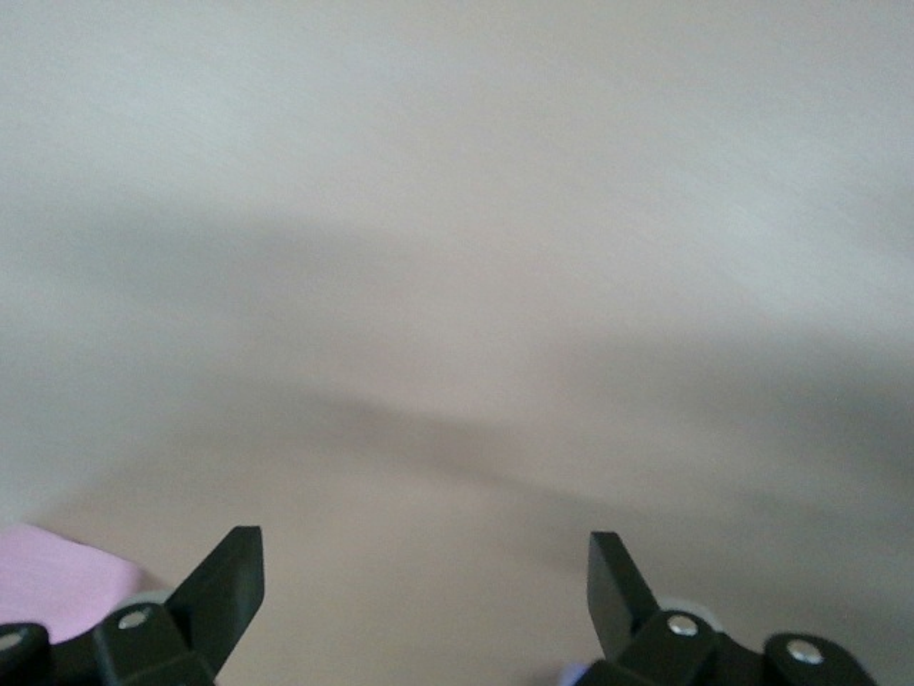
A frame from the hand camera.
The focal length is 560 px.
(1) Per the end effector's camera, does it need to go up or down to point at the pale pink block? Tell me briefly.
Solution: Should be down.
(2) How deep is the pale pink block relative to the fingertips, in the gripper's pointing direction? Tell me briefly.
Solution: Around 10.3 centimetres forward.
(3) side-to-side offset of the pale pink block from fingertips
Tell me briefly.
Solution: It comes to 18.8 centimetres left.
